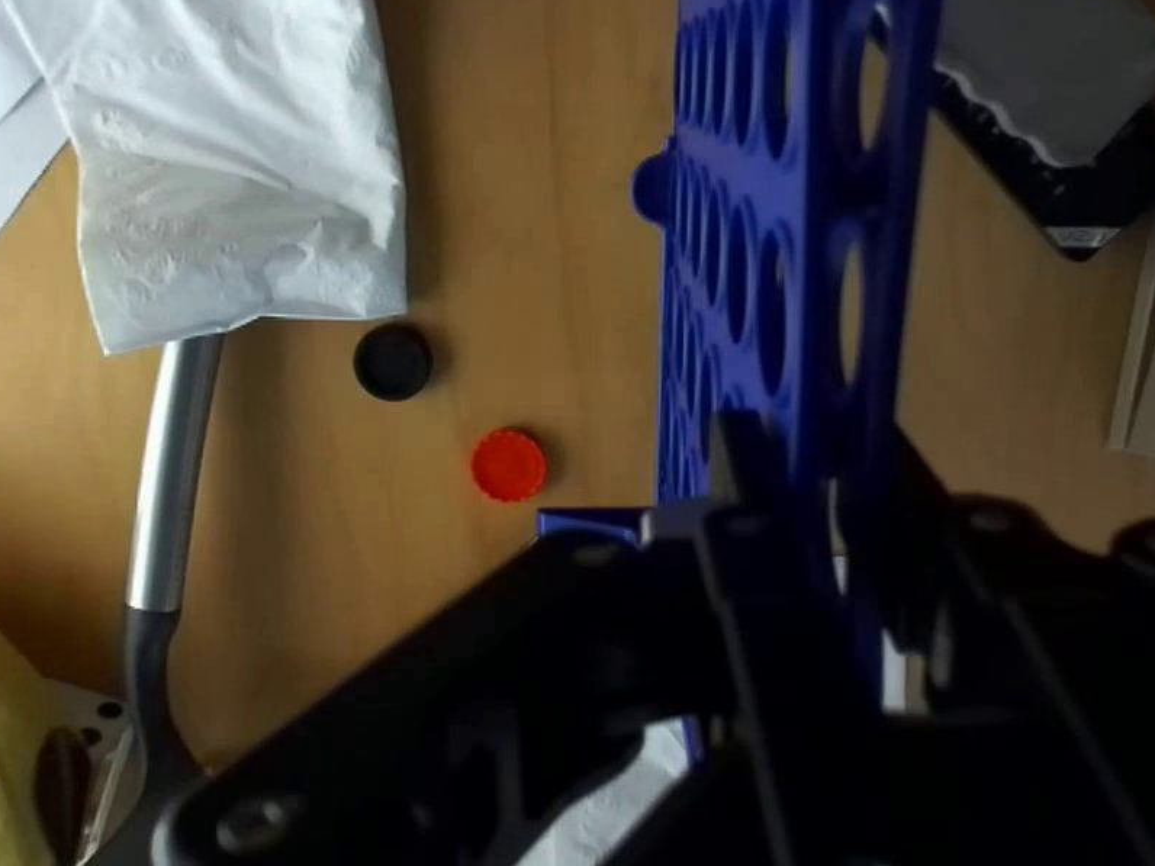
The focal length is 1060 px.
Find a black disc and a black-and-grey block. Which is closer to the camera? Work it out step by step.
Black disc: at (393, 363), depth ≈ 41.9 cm
Black-and-grey block: at (1054, 26), depth ≈ 35.2 cm
Compare the depths: 35.2 < 41.9
Closer: black-and-grey block
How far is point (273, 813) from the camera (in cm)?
8.4
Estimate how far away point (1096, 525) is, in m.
0.44
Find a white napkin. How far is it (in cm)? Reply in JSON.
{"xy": [241, 141], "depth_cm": 40.2}
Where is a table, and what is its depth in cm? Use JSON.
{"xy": [539, 113], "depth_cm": 40.1}
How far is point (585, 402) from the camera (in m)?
0.43
